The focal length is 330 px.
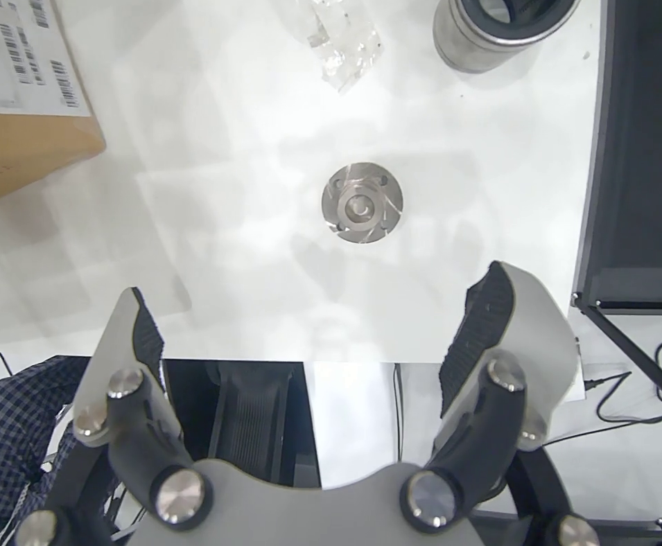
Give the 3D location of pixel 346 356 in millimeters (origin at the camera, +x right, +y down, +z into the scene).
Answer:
(11, 72, 288)

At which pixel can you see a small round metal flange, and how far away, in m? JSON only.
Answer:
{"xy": [362, 203], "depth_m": 0.235}

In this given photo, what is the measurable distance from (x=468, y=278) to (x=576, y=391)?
2.589 feet

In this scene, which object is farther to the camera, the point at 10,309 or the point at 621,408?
the point at 621,408

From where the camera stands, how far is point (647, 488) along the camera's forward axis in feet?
3.068

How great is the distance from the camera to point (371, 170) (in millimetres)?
225

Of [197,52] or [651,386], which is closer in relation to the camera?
[197,52]

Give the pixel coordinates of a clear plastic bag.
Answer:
(317, 20)

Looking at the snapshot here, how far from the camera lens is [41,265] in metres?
0.310

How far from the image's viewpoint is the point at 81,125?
228mm

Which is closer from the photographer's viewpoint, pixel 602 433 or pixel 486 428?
pixel 486 428

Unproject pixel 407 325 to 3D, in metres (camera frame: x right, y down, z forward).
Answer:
(0.058, 0.042, 0.266)

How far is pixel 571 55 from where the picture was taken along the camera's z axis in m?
0.181

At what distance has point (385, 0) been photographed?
0.187 meters

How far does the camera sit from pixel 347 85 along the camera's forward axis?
0.208m

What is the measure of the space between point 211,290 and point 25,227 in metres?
0.199

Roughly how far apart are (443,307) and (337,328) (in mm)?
87

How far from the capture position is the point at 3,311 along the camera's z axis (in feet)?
1.126

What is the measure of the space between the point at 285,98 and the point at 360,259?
0.406 feet
